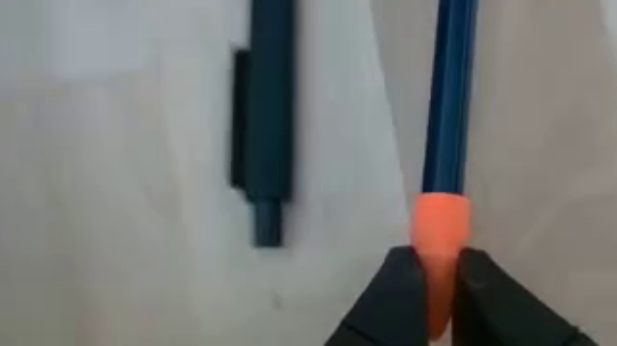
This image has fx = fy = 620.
the black pen at (266,37) distance to camera (meters): 0.132
the spot at (8,35) distance to camera (meters): 0.150
distance camera to the spot at (394,39) (meters): 0.130
depth reading for the spot at (158,16) (meters): 0.143
